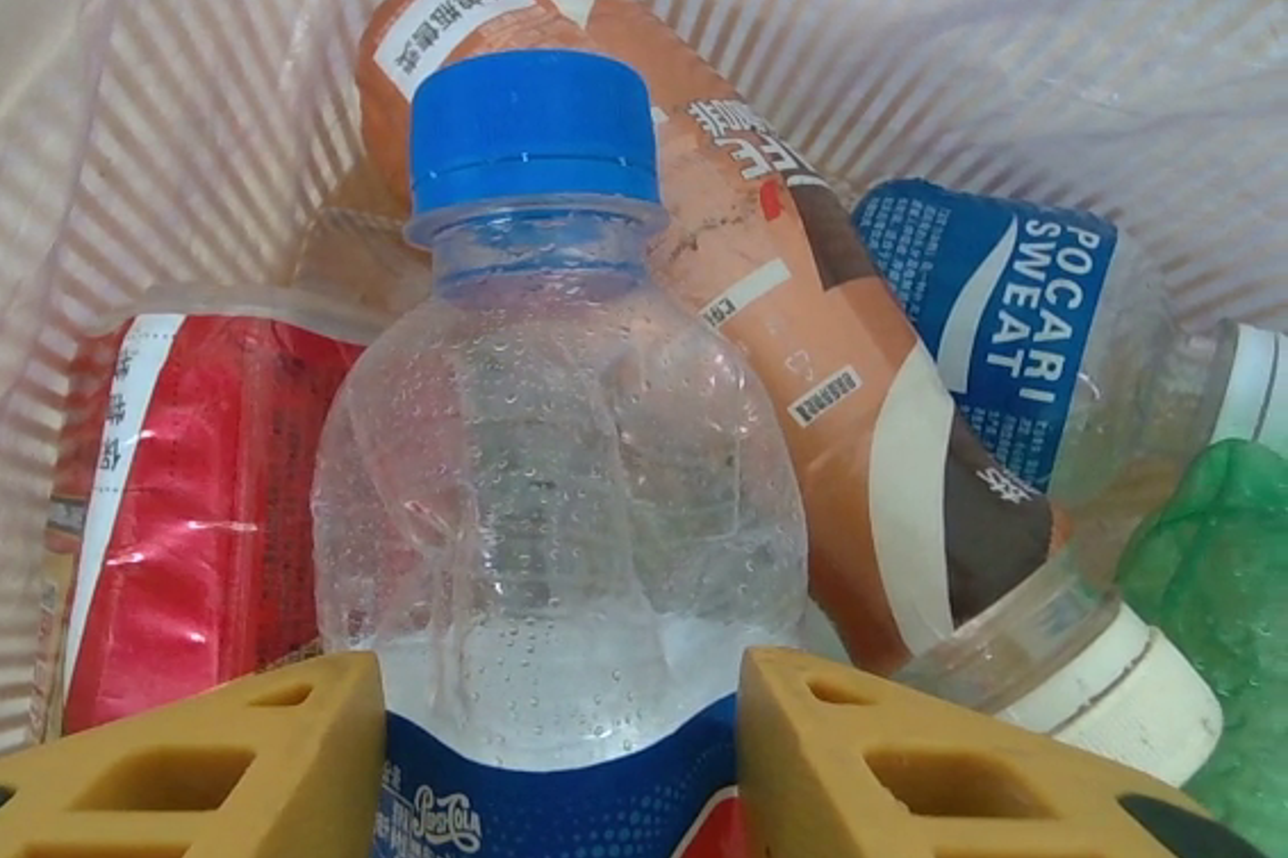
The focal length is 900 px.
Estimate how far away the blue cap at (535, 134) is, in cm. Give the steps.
Real size: about 2.6 cm
Edge pixels: (410, 152), (649, 118)
Apparent size = sqrt((649 - 410)^2 + (152 - 118)^2) = 241 px
Distance = focal length * real size / apparent size = 900 * 2.6 / 241 = 9.7 cm
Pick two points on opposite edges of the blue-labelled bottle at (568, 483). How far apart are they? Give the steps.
Real size: about 5.2 cm
Edge pixels: (317, 483), (795, 483)
Apparent size = 795 - 317 = 478 px
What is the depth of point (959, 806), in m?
0.073
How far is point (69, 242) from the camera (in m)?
0.135
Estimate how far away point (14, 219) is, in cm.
12.3
